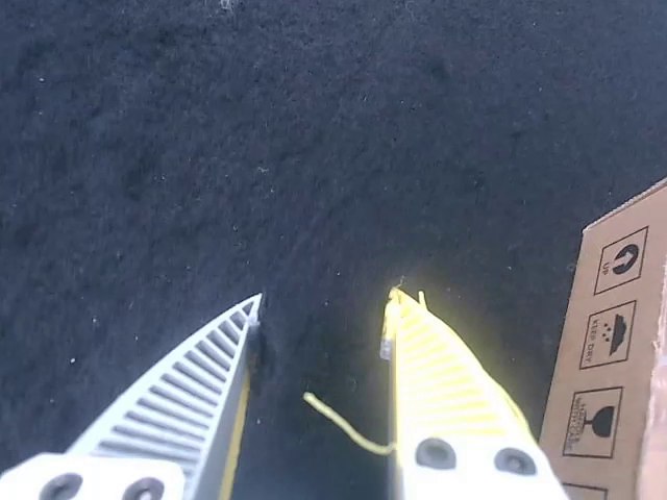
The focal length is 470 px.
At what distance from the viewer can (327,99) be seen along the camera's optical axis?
0.661 ft

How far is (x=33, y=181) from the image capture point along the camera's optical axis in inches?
6.47

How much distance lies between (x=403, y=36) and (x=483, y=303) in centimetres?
12.9

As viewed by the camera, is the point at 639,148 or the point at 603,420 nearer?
the point at 603,420

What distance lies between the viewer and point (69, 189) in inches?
6.53

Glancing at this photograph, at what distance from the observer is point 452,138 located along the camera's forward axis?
0.679 ft

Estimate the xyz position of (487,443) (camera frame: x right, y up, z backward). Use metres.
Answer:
(0.028, -0.034, -0.081)

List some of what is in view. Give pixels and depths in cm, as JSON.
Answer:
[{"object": "box wall", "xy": [615, 345], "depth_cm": 15.2}]

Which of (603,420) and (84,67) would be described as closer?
(603,420)

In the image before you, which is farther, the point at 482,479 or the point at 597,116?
the point at 597,116

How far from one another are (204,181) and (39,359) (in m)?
0.079

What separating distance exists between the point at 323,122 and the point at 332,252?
0.189 feet

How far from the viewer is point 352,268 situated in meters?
0.176

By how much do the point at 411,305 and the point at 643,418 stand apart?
0.225ft

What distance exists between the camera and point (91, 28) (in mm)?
192

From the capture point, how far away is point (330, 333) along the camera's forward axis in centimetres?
16.5

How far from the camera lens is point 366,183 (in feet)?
0.623

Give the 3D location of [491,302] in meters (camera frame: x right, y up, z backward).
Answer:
(0.065, -0.022, -0.182)
